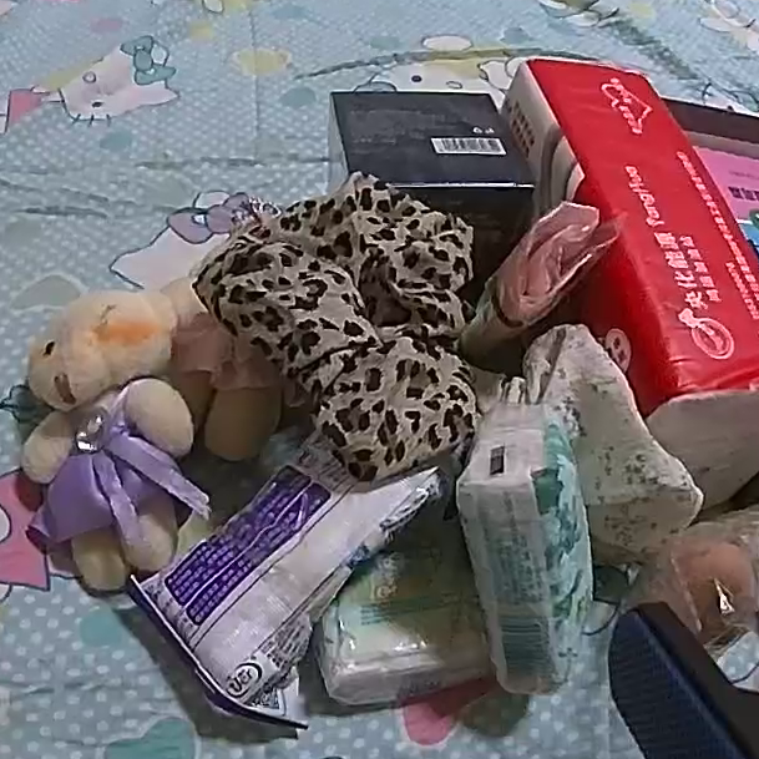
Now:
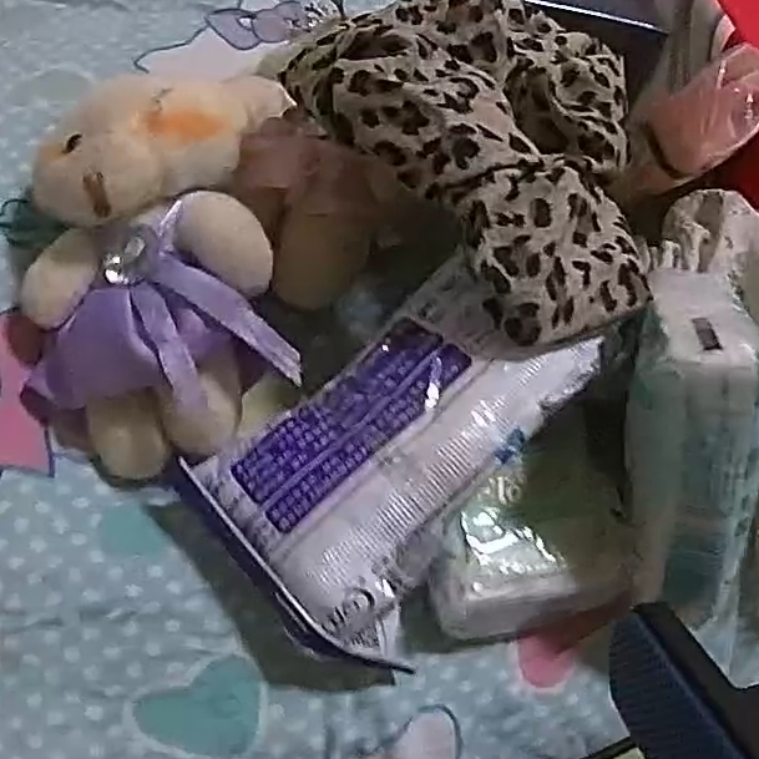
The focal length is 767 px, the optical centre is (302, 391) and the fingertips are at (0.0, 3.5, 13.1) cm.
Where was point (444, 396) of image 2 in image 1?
[308, 522]
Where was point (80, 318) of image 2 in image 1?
[62, 476]
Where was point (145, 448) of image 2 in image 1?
[111, 568]
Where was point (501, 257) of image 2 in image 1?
[341, 417]
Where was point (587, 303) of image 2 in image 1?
[416, 443]
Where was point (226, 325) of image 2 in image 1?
[154, 480]
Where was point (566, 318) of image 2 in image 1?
[398, 457]
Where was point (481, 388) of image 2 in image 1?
[335, 515]
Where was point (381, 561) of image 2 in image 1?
[267, 644]
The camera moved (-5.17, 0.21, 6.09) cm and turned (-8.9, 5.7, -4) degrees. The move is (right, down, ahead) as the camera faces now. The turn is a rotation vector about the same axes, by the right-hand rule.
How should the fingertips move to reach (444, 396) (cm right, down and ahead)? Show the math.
Match in image 1: (308, 522)
Lens distortion: small
Without the rotation = (308, 522) rotated by (8.9, -5.7, 4) degrees = (227, 399)
Disparity in x = 227 − 444 = -217 px
Pixels from centre = 227 − 302 = -75 px
Depth = (focal length × move right − pixels from centre × move ahead) / disparity = (767 × (-5.17) − (-75) × 6.09) / (-217) = (-3965.39 − (-456.75)) / (-217) = -3508.64 / (-217) = 16.2 cm
Right of the camera = (x − centre x) × depth / focal length = (444 − 302) × 16.2 / 767 = 3.0 cm
Down from the camera = (y − centre y) × depth / focal length = (396 − 391) × 16.2 / 767 = 0.1 cm
From the fingertips = (right, down, depth) − fingertips = (3.0, 0.1, 16.2) − (0.0, 3.5, 13.1) = (3.0, -3.4, 3.1) cm
Between the fingers? no
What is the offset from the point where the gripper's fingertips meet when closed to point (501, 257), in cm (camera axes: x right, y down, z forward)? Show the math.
Match in image 1: (341, 417)
Lens distortion: small
Without the rotation = (341, 417) rotated by (8.9, -5.7, 4) degrees = (267, 297)
Disparity in x = 267 − 501 = -234 px
Pixels from centre = 267 − 302 = -35 px
Depth = (focal length × move right − pixels from centre × move ahead) / disparity = (767 × (-5.17) − (-35) × 6.09) / (-234) = (-3965.39 − (-213.15)) / (-234) = -3752.24 / (-234) = 16.0 cm
Right of the camera = (x − centre x) × depth / focal length = (501 − 302) × 16.0 / 767 = 4.2 cm
Down from the camera = (y − centre y) × depth / focal length = (257 − 391) × 16.0 / 767 = -2.8 cm
From the fingertips = (right, down, depth) − fingertips = (4.2, -2.8, 16.0) − (0.0, 3.5, 13.1) = (4.2, -6.3, 2.9) cm
Between the fingers? no
